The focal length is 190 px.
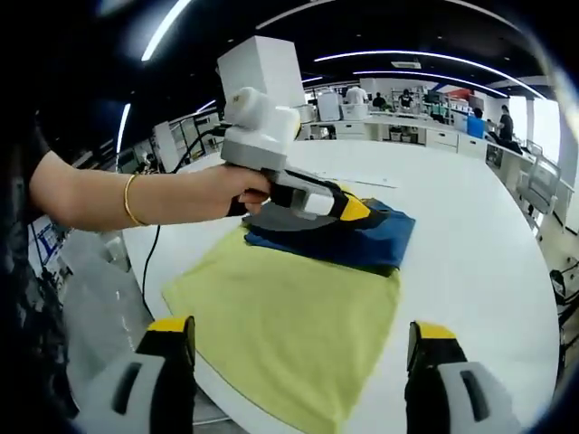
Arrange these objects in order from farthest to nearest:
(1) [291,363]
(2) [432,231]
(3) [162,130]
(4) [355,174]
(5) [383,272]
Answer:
(3) [162,130] > (4) [355,174] > (2) [432,231] > (5) [383,272] > (1) [291,363]

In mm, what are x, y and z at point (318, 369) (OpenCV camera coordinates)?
(22, 147, 168)

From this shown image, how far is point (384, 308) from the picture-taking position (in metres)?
0.212

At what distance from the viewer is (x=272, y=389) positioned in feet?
0.507

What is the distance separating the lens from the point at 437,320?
17.5cm

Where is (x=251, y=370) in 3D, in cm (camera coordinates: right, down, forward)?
(-5.4, 15.8, 17.5)

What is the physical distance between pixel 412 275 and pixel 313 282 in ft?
0.490

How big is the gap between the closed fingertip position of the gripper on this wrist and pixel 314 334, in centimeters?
10.1

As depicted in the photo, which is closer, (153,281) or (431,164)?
(153,281)

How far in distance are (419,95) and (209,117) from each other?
6.666 m

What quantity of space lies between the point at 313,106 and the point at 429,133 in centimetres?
163.4

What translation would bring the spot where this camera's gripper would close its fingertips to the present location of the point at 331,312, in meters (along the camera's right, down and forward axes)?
(0.030, 0.045, 0.097)

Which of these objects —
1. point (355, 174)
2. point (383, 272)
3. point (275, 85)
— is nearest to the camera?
point (383, 272)

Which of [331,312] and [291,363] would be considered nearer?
[291,363]

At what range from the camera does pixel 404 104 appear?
13.381 feet

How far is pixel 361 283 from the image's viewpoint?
0.826ft

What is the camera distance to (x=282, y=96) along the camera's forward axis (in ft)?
7.988

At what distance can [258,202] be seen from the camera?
210mm

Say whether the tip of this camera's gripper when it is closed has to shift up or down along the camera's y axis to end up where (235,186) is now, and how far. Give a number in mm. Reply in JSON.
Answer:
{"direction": "up", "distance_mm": 100}

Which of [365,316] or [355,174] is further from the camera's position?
[355,174]

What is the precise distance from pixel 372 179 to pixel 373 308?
16.31 inches

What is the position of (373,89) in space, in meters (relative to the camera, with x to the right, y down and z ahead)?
(2.492, -4.810, 4.712)

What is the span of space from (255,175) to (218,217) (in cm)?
6.1

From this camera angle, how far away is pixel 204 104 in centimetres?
465.5

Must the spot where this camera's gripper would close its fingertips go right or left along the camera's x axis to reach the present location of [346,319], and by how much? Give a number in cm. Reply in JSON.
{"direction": "right", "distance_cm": 4.7}

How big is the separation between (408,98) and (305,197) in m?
6.348

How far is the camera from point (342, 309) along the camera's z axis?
22.5cm
